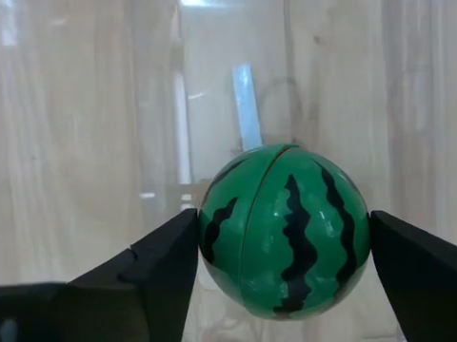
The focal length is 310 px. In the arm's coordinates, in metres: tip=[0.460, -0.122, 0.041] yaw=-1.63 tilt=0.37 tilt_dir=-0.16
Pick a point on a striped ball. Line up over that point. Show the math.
Striped ball: at (284, 228)
Where the gripper would land: (291, 227)
Offset right in the image: about -0.005 m
Offset up in the image: about 0.004 m
Image right, in the arm's axes = (cos(yaw), sin(yaw)) = (cos(-1.63), sin(-1.63)) = (-0.059, -0.998)
Image up, in the arm's axes = (-sin(yaw), cos(yaw)) = (0.998, -0.059)
Move = offset right * image right + offset up * image up = -0.005 * (-0.059, -0.998) + 0.004 * (0.998, -0.059) = (0.004, 0.005) m
New position = tip + move = (0.460, -0.122) + (0.004, 0.005) = (0.464, -0.117) m
Distance to move = sqrt(0.004^2 + 0.005^2) = 0.006 m
Lined up before the move (within 0.02 m)? 0.006 < 0.02, so yes
